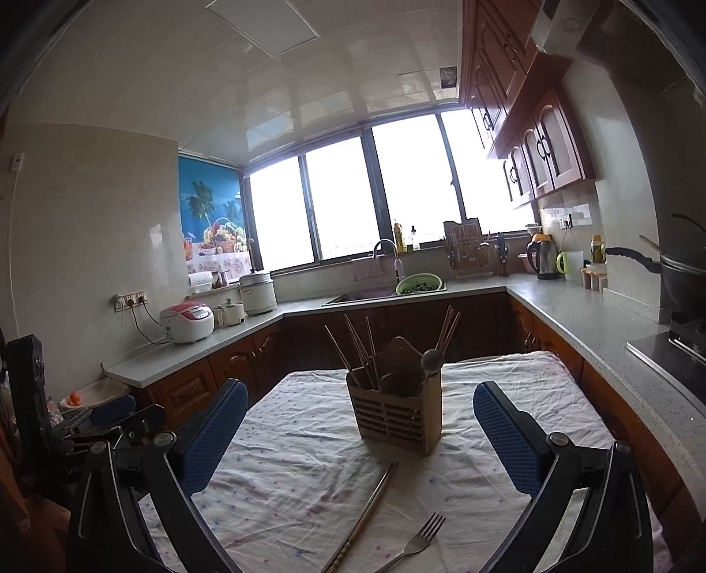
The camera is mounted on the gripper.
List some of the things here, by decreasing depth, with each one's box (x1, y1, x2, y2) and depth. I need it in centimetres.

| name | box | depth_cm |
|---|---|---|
| white rice cooker | [239, 271, 277, 316] | 188.1 |
| green plastic basket | [396, 273, 443, 295] | 176.0 |
| white electric pot | [222, 298, 245, 326] | 161.5 |
| electric kettle | [526, 234, 559, 280] | 129.1 |
| white rice cooker | [159, 301, 214, 343] | 123.5 |
| wooden utensil holder | [346, 337, 442, 456] | 38.5 |

